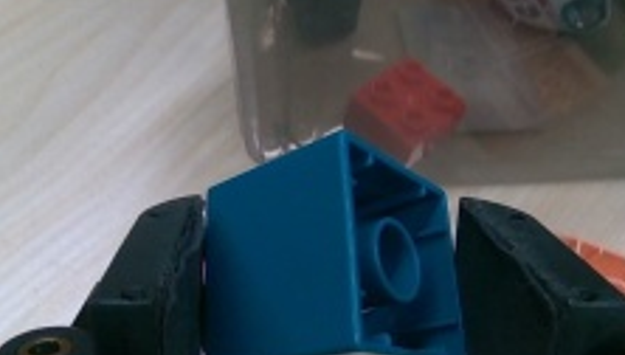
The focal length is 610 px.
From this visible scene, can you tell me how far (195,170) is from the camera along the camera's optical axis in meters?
0.237

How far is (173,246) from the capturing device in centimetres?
8.7

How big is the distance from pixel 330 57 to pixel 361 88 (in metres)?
0.017

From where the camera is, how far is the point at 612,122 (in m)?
0.205

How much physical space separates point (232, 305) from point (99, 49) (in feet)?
0.662

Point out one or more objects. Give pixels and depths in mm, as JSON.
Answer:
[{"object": "blue brick", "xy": [322, 263], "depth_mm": 88}]

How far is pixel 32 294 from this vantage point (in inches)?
8.08

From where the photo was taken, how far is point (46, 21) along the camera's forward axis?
0.270m

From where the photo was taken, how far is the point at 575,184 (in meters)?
0.252

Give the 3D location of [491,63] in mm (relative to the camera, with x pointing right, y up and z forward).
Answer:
(47, 30, 168)

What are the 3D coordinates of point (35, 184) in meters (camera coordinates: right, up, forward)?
(-0.106, -0.003, 0.228)

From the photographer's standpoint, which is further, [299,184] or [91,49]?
[91,49]

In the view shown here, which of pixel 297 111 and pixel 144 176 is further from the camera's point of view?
pixel 144 176

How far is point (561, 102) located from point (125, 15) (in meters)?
0.188

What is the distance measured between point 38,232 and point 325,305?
16.7 cm

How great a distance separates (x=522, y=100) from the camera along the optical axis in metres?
0.188

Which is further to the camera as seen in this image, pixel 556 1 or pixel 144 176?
pixel 144 176

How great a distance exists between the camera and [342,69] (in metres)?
0.167
